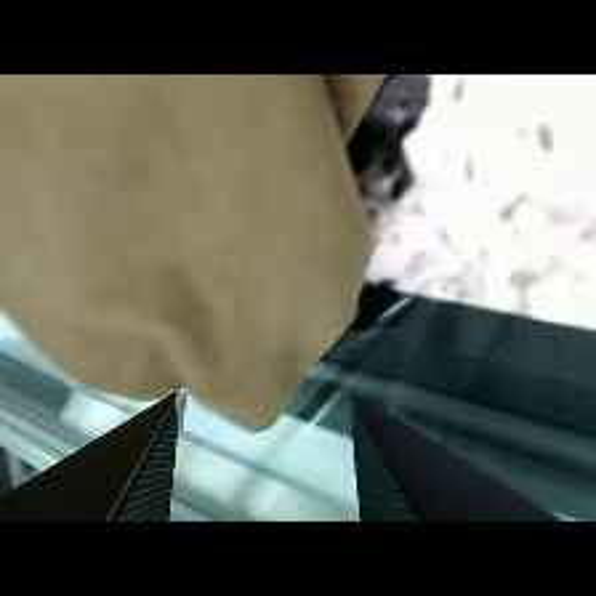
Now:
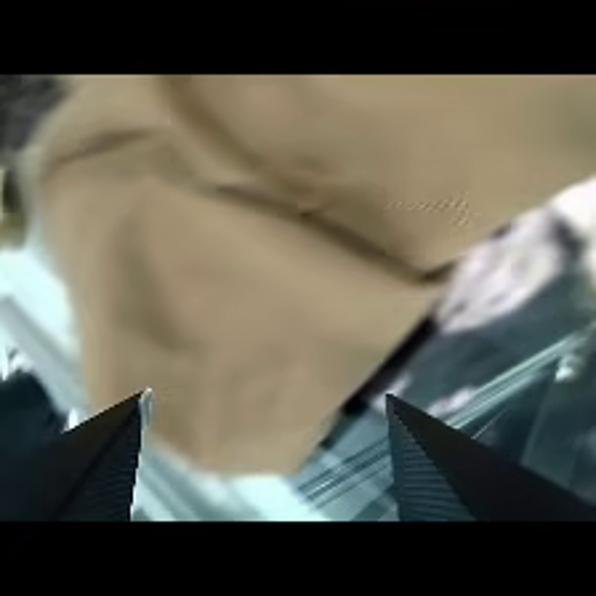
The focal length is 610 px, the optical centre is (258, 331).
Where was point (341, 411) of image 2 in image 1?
moved
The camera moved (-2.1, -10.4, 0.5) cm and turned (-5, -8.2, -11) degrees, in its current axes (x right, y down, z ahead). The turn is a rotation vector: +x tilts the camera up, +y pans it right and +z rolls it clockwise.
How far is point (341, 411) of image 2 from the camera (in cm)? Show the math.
Match in image 1: it moved, so can't triangulate
Estimated depth ~ 34.0 cm
